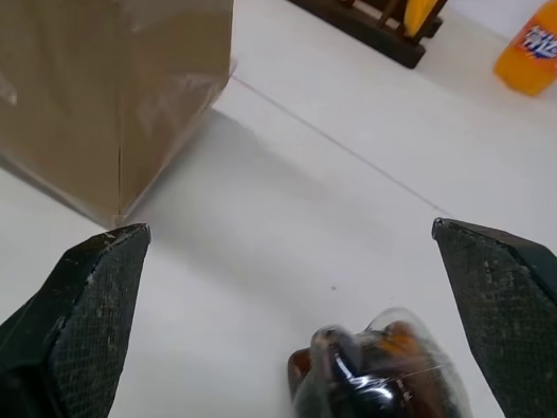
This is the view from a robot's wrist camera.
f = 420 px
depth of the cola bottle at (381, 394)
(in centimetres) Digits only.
15
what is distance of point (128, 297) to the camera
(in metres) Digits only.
0.09
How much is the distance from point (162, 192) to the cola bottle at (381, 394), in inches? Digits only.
6
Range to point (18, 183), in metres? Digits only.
0.20
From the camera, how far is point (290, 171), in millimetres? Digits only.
279
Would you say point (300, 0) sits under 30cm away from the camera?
Nope.
